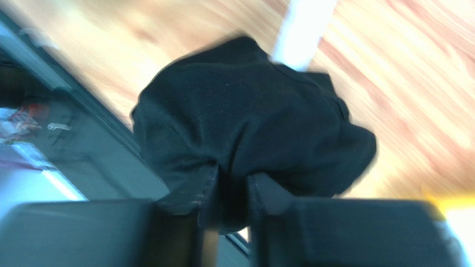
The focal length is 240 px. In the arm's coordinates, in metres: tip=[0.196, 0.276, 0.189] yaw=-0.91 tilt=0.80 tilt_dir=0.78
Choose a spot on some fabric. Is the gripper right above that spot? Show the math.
Fabric: pixel (239, 113)
Going straight down, the gripper lands at: (251, 133)
Error right in the picture ≈ 0.007 m, after correcting for the viewing angle (in raw pixels, the point is left of the landing spot)
Error up in the picture ≈ 0.029 m
Picture right, in the arm's axes = (cos(yaw), sin(yaw)) = (cos(-0.91), sin(-0.91)) = (0.614, -0.790)
Picture up, in the arm's axes = (-sin(yaw), cos(yaw)) = (0.790, 0.614)
Move = error right * picture right + error up * picture up = 0.007 * (0.614, -0.790) + 0.029 * (0.790, 0.614) = (0.027, 0.012) m
Goal = tip + move = (0.196, 0.276) + (0.027, 0.012) = (0.223, 0.288) m
Distance to move = sqrt(0.027^2 + 0.012^2) = 0.030 m
Lined up (within 0.02 m)? 0.030 >= 0.02, so no
